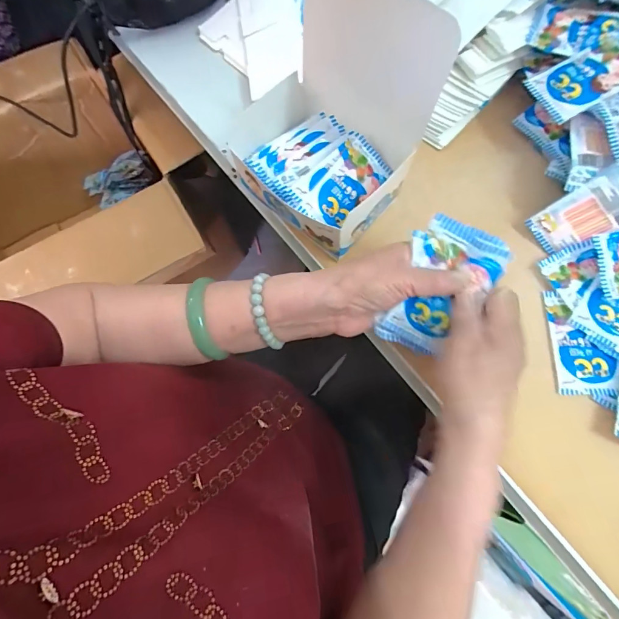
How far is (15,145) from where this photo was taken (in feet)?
2.111

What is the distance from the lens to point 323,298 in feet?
0.960

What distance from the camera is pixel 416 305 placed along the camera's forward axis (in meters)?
0.317

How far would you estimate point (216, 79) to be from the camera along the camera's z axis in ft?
1.595

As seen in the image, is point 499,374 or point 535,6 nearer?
point 499,374

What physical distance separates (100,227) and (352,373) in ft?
1.428

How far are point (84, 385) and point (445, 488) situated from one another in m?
0.243

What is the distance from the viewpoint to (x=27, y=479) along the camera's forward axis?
0.620 feet

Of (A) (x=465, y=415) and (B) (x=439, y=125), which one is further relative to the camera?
(B) (x=439, y=125)

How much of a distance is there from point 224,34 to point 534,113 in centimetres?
40.1

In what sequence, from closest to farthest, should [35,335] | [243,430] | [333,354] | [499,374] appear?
[499,374] < [35,335] < [243,430] < [333,354]

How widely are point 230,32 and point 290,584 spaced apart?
1.939ft

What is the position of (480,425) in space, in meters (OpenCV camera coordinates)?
(0.113, 0.076, 0.238)

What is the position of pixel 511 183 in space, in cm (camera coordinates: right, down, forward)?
(23.4, -14.6, 40.7)

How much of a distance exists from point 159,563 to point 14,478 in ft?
0.276

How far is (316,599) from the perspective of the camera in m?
0.235

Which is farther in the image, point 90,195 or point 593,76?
point 90,195

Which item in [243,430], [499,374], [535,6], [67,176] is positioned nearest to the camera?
[499,374]

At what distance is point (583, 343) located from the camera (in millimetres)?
352

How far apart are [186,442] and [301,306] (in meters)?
0.130

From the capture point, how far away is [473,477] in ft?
0.785

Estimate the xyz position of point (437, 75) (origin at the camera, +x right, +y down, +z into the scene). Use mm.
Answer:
(99, -180, 272)

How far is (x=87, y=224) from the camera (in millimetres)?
537
